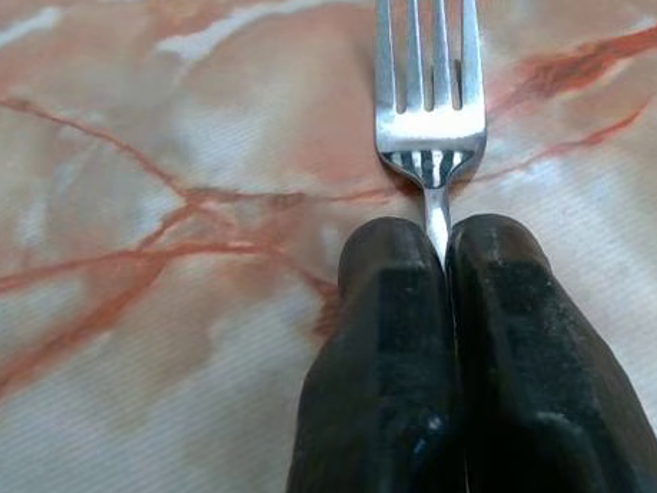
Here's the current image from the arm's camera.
Q: How long would a straight line from the spot at pixel x=145, y=338 to the silver fork at x=430, y=106 be (millimetres)?
A: 77
Q: Say how far the spot at pixel x=415, y=204 is from the spot at pixel x=591, y=184. In millimetres, please.
A: 35
Q: Can you tell me which is farther away, the spot at pixel x=119, y=96 or the spot at pixel x=145, y=338?
A: spot at pixel x=119, y=96
Q: Measure how much further back the silver fork at x=430, y=106 is relative to the spot at pixel x=255, y=424. In millimetres, please.
A: 31
Q: For this image, determine the depth of the spot at pixel x=494, y=123. In millimetres, please.
A: 125
Q: Straight-line distance, the spot at pixel x=246, y=486 to the spot at pixel x=255, y=424 (millimetres)?
A: 10
Q: Who's farther from the camera here, the spot at pixel x=246, y=486 or the spot at pixel x=415, y=204?
A: spot at pixel x=415, y=204
Q: Depth estimate for the spot at pixel x=591, y=184, please. In millimetres, please.
A: 111
